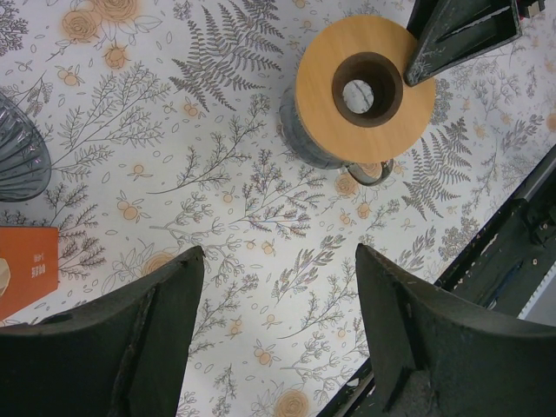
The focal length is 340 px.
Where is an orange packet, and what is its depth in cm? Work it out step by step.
Position in the image: (25, 270)
Opposite edges: (29, 227), (29, 305)
Span in pixels = 305 - 227 = 78 px
Physical span ≈ 5.3 cm
Distance = focal length · physical span / span in pixels = 340 · 5.3 / 78 = 23.1 cm
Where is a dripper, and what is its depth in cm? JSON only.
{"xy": [16, 152], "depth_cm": 28.5}
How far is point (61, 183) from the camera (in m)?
0.300
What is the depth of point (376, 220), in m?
0.413
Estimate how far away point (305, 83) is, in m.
0.268
